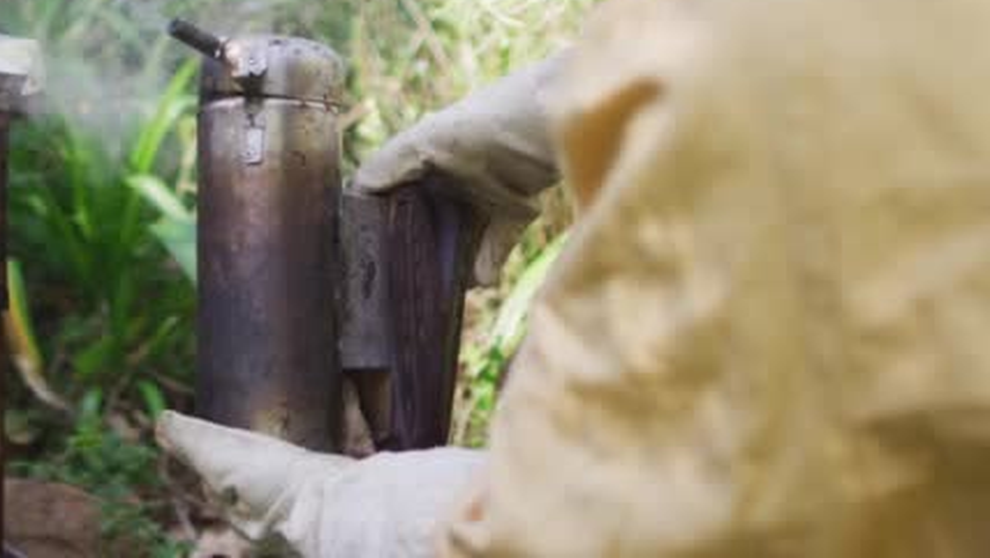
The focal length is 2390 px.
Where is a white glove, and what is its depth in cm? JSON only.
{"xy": [479, 158], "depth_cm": 145.8}
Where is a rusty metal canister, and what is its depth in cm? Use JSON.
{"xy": [271, 239], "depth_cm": 142.2}
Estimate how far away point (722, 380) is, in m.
0.96
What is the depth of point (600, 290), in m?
0.99
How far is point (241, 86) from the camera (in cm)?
142.5
